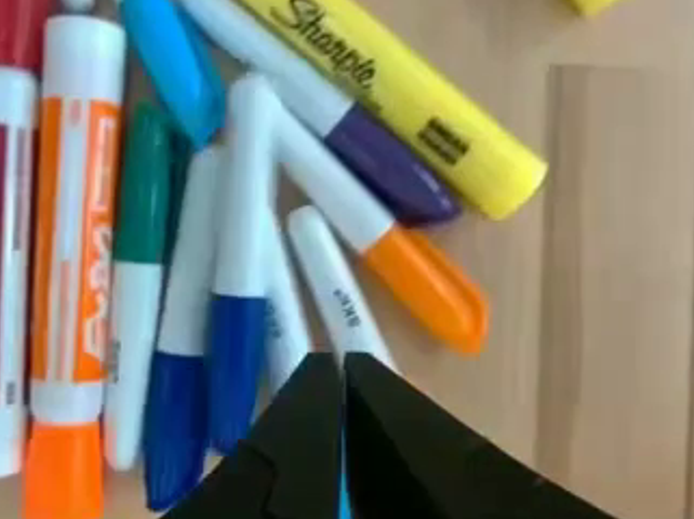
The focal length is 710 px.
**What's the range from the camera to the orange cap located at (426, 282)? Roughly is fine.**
~18 cm.

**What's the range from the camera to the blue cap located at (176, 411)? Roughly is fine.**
~17 cm.

